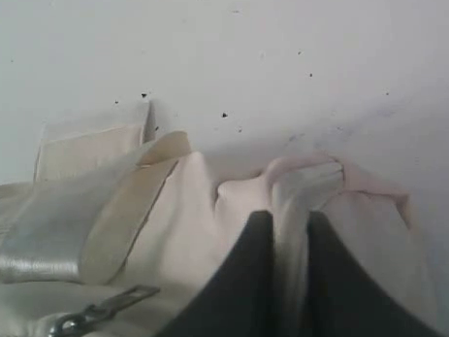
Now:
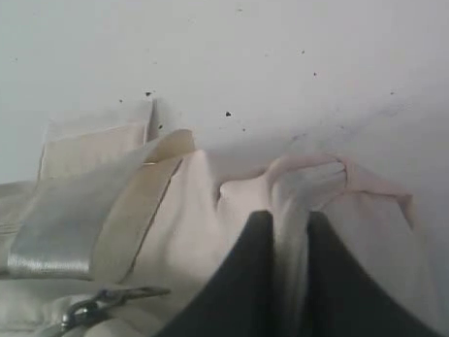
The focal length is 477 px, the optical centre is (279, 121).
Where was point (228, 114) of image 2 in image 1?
[224, 115]
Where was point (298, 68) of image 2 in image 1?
[294, 69]
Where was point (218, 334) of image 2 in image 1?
on the gripper
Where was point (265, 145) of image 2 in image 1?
[262, 145]
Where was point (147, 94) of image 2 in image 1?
[143, 95]
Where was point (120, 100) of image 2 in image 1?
[116, 102]
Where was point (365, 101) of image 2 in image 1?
[361, 101]
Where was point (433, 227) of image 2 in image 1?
[430, 226]
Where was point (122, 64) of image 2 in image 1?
[118, 66]
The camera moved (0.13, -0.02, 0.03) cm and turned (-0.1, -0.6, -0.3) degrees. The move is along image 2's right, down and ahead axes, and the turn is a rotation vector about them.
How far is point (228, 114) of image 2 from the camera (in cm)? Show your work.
In image 1: (224, 115)
Lens distortion: small
With the camera's turn undone = (224, 115) rotated by (0.1, 0.6, 0.3) degrees = (229, 114)
Disparity in x = 229 − 228 = 1 px, too small to triangulate
Depth by eye ≈ 39.9 cm
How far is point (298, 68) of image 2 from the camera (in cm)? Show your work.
In image 1: (294, 69)
Lens distortion: small
With the camera's turn undone = (294, 69) rotated by (0.1, 0.6, 0.3) degrees = (299, 68)
Disparity in x = 299 − 298 = 1 px, too small to triangulate
Depth by eye ≈ 39.3 cm
